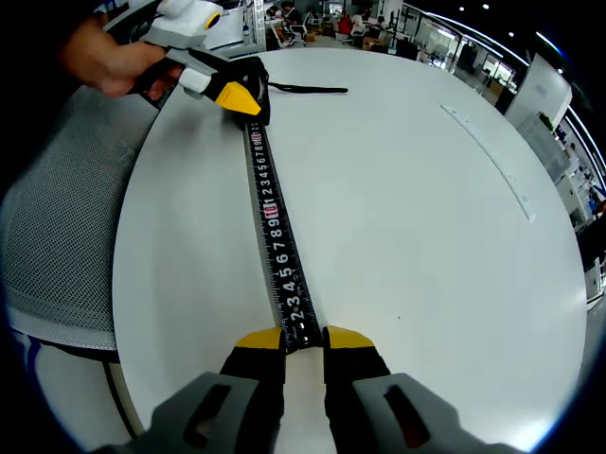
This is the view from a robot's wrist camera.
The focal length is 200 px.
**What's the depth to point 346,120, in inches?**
8.9 in or so.

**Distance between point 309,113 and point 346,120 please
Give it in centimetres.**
Close to 5.0 cm.

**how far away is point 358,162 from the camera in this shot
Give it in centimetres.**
Somewhere near 19.1 cm.

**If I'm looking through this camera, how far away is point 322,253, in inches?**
5.9 in, roughly.

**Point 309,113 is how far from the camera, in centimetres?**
Maybe 23.2 cm.

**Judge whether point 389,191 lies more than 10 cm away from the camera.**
yes

